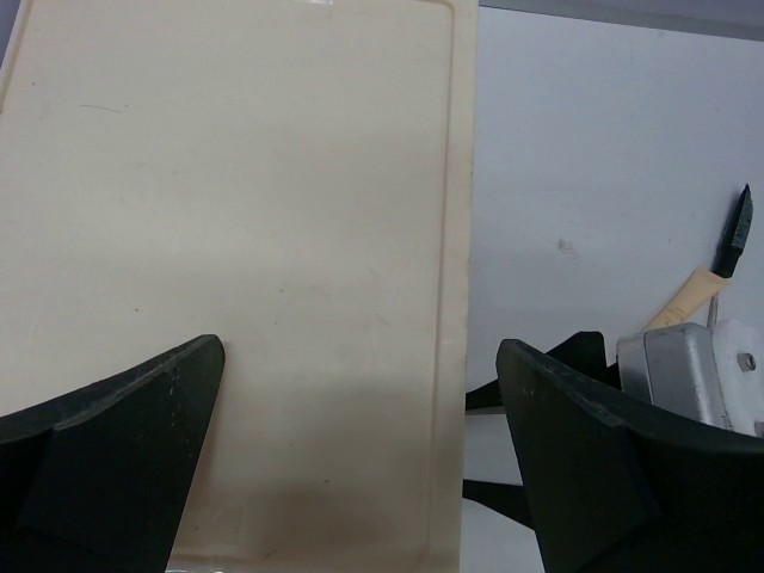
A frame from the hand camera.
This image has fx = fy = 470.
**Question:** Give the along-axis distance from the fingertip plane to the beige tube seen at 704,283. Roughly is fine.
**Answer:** roughly 20 centimetres

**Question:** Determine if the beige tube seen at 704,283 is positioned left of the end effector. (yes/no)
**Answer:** no

